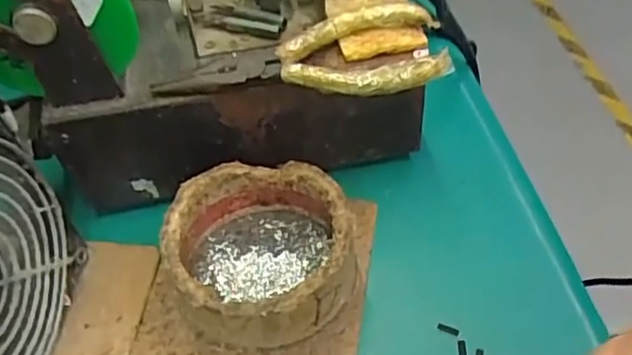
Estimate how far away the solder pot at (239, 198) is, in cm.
28.8
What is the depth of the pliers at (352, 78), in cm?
28.8
